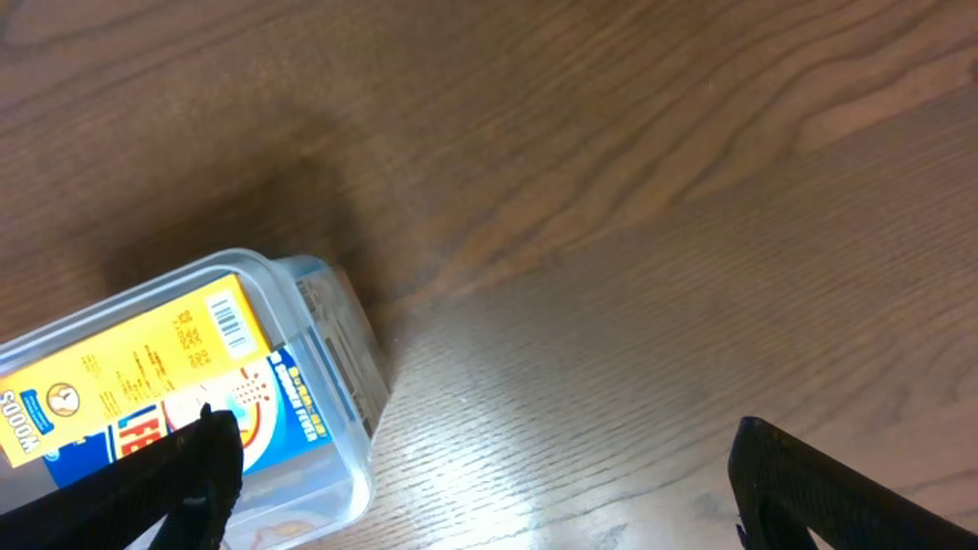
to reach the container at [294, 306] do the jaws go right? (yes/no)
no
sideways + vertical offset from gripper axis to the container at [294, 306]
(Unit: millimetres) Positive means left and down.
[84, 32]
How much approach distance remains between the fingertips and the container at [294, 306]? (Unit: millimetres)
119
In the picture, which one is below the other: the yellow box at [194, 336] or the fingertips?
the fingertips
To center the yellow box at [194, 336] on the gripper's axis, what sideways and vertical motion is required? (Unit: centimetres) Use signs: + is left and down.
[12.7, 4.4]
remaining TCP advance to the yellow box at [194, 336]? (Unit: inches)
4.4
